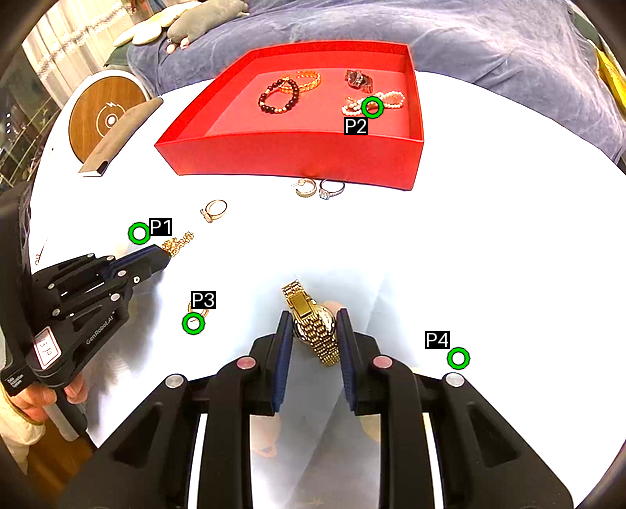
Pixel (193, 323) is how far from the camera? 156 mm
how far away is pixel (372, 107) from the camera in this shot 223 mm
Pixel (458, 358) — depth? 119 mm
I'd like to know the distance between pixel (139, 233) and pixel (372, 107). 284 mm
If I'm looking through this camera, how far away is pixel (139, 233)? 205 mm
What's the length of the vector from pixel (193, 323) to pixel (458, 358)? 182 mm
